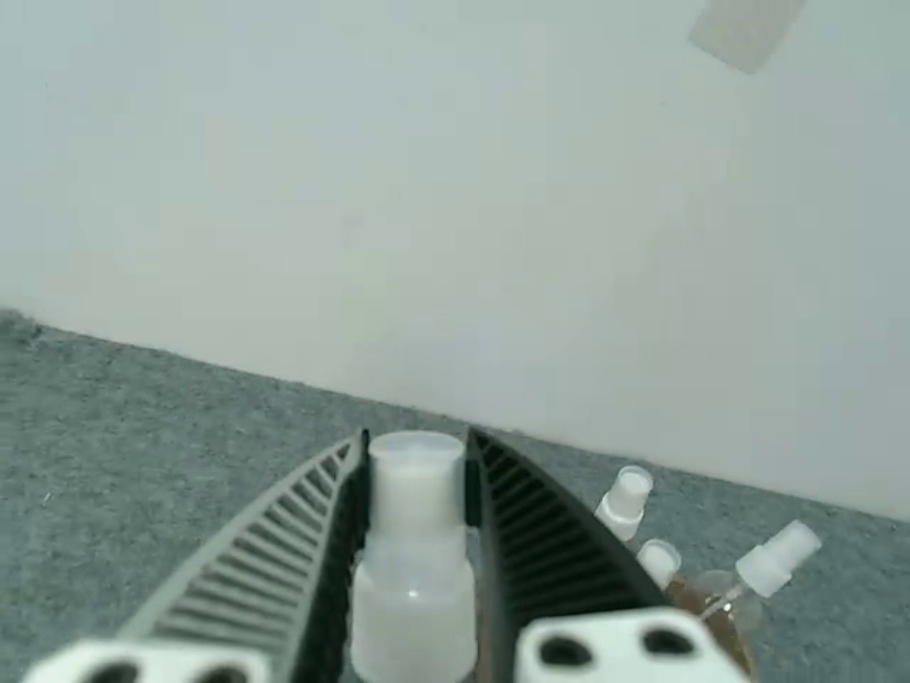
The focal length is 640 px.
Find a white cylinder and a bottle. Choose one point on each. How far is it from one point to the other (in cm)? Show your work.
White cylinder: at (413, 611), depth ~ 13.3 cm
Bottle: at (620, 511), depth ~ 32.9 cm
Difference across the image ~ 9.9 cm
Depth difference = 32.9 - 13.3 = 19.6 cm
Straight-line distance = sqrt(difference across the image**2 + depth difference**2) = sqrt(9.9**2 + 19.6**2) = 22.0 cm
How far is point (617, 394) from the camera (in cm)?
51.8
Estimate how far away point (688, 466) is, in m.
0.560
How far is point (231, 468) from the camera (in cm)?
40.1
